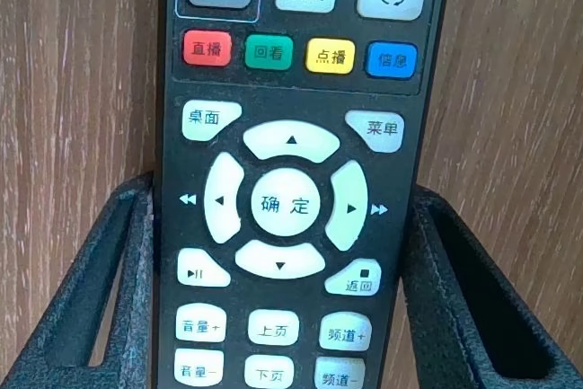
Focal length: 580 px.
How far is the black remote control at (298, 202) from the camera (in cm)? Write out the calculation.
True span ≈ 4.4 cm
Edges: (157, 199), (406, 205)
Span in pixels = √((406 - 157)² + (205 - 199)²) = 249 px
Distance from the camera = focal length × true span / span in pixels = 580 × 4.4 / 249 = 10.2 cm
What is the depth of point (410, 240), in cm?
10.3
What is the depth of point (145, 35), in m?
0.112
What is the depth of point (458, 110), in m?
0.123
